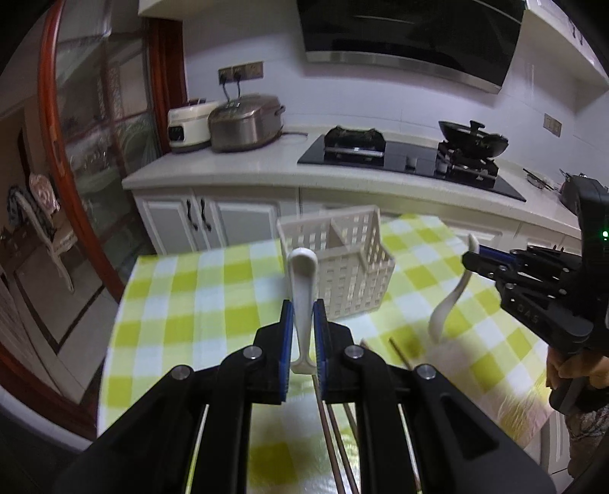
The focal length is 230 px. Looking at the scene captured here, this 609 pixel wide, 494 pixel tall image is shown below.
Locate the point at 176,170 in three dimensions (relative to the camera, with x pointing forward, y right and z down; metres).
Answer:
(0.740, -0.471, -0.293)

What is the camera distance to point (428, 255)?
47.0cm

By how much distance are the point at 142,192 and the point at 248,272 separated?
0.730 meters

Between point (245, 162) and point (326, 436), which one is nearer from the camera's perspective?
point (326, 436)

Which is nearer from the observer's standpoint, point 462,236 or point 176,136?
point 462,236

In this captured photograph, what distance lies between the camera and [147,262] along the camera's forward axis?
1.553 feet

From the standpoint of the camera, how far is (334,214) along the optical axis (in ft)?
1.062

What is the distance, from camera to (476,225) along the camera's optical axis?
22.83 inches

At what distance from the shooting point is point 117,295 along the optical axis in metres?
0.913

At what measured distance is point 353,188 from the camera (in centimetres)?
59.5

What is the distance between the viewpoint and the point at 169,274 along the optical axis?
0.441 m

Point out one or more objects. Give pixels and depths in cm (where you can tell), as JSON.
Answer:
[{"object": "black wok", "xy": [474, 139], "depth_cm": 56.9}, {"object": "kitchen counter", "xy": [236, 167], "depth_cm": 67.6}, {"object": "white spoon", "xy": [303, 289], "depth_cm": 13.2}, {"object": "gas hob", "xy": [411, 156]}, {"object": "white slotted utensil basket", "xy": [343, 262], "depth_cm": 27.4}]

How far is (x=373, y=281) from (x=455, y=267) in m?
0.262

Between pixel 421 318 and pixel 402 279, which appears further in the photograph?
pixel 402 279

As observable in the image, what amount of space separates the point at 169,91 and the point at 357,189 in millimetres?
1252

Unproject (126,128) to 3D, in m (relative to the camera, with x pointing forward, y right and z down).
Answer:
(0.830, -0.916, -0.631)

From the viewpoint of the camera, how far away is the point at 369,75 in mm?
828

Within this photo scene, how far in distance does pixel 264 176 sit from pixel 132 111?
976 mm
